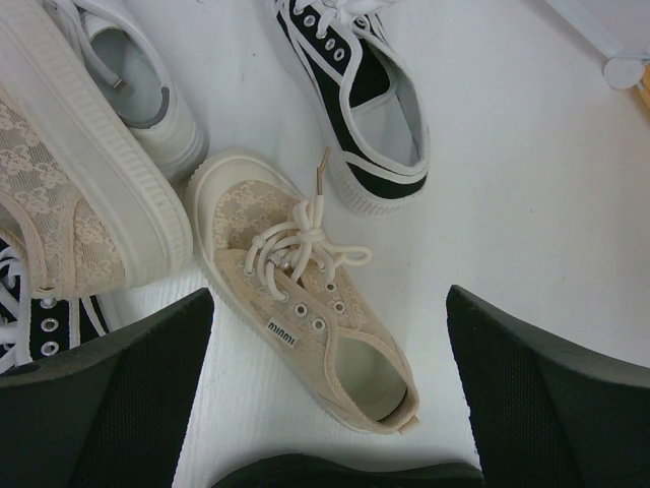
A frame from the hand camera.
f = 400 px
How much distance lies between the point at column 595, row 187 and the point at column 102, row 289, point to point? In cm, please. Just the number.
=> 45.8
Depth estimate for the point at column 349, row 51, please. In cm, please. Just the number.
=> 26.9
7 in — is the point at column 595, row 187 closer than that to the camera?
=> No
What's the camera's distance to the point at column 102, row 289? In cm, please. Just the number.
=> 23.0
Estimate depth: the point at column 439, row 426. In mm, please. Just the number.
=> 358
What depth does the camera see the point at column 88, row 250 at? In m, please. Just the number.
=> 0.216
